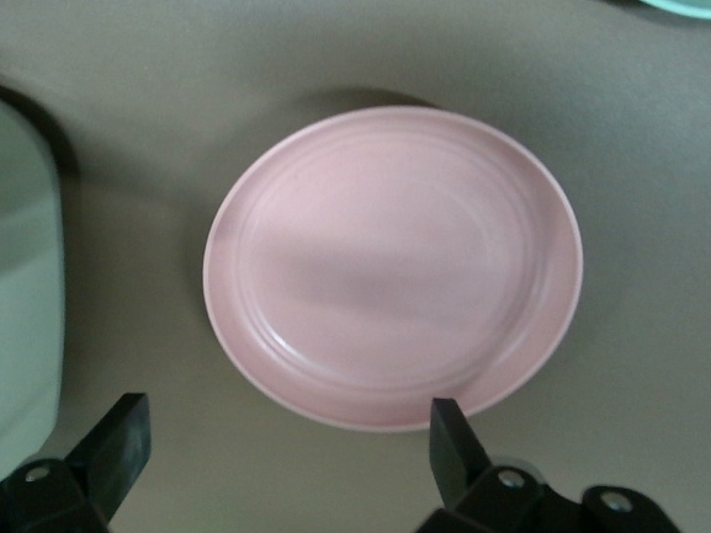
* **the pink plate near x=392, y=265 width across:** 199 millimetres
* **the pink plate near x=392, y=265 depth from viewpoint:** 273 millimetres
